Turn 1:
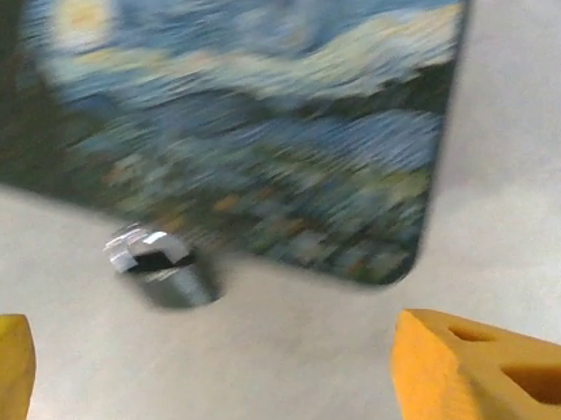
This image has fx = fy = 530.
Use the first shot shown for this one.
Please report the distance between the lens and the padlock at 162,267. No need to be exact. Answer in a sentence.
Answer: The camera is 20 cm from the padlock at 162,267.
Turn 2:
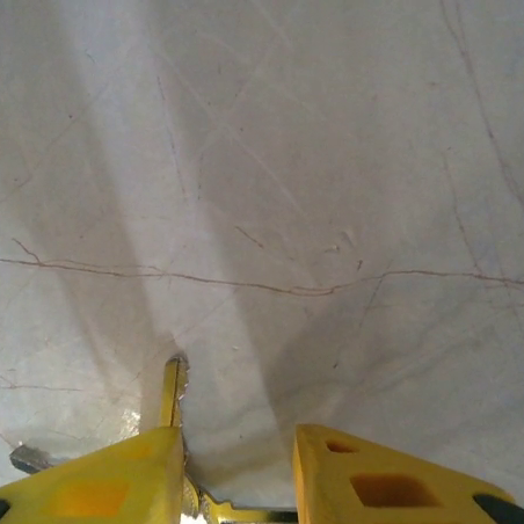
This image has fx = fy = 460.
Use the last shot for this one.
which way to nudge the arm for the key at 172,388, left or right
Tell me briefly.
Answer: Looks like left.
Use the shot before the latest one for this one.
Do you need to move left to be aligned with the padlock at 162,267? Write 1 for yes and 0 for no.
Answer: 1
